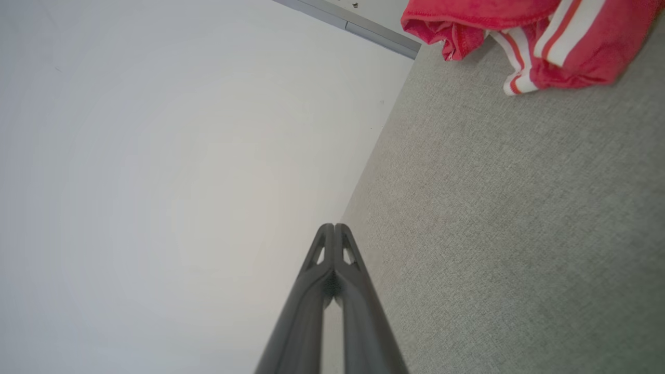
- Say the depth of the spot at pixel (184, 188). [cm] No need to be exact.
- 54 centimetres.
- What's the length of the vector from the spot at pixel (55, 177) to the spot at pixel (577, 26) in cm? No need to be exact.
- 77 centimetres.
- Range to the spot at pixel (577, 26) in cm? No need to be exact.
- 12 centimetres.
